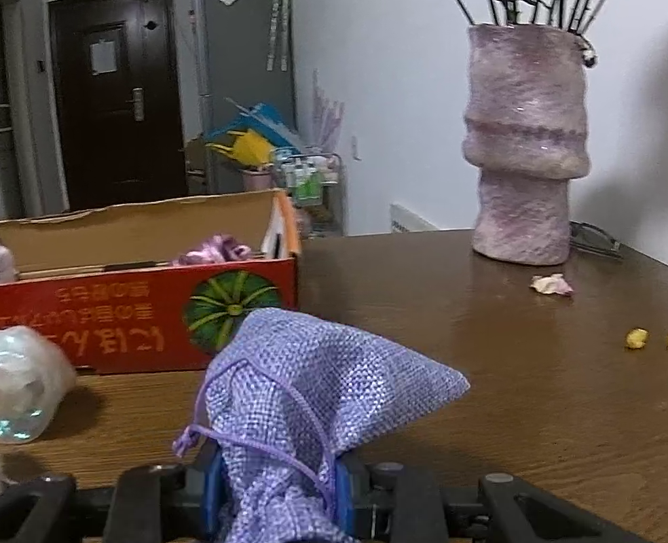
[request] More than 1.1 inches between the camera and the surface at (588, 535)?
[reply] yes
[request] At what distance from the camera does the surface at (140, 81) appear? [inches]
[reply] I'd say 164.6 inches.
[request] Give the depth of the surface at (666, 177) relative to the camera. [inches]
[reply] That's 20.3 inches.
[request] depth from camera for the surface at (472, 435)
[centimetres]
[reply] It's 24.5 centimetres away.
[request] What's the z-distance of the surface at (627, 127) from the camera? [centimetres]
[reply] Around 56.8 centimetres.
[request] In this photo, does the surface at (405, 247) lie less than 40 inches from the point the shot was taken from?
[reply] yes
